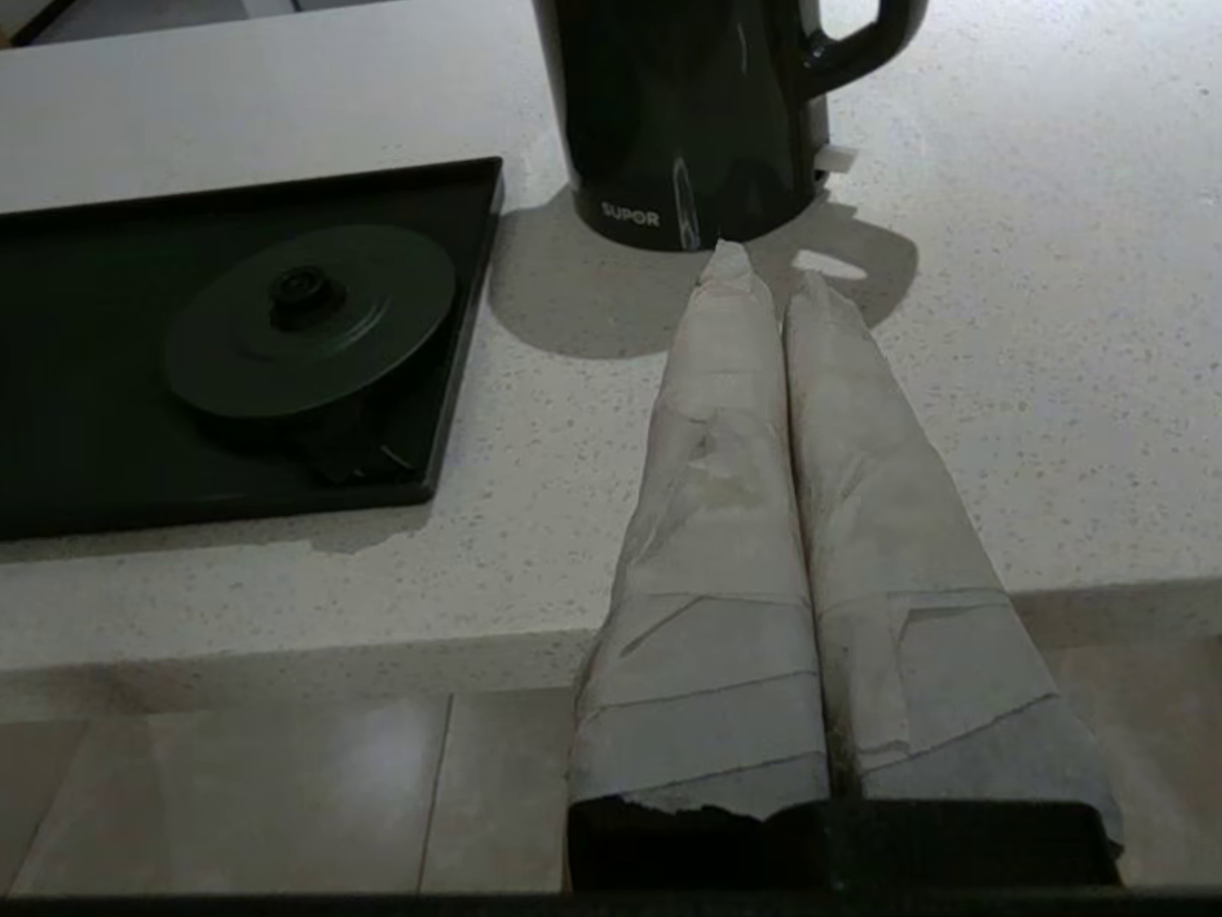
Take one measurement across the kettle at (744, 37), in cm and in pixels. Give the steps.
Real size: about 16.6 cm
Edge pixels: (540, 37), (914, 37)
Apparent size = 914 - 540 = 374 px
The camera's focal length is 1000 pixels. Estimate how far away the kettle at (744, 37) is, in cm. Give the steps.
Depth = focal length * real size / apparent size = 1000 * 16.6 / 374 = 44.4 cm
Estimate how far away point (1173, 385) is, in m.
0.392
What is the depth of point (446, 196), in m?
0.553
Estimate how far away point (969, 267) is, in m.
0.456
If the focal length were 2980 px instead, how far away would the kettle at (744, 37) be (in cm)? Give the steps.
Depth = focal length * real size / apparent size = 2980 * 16.6 / 374 = 132.3 cm
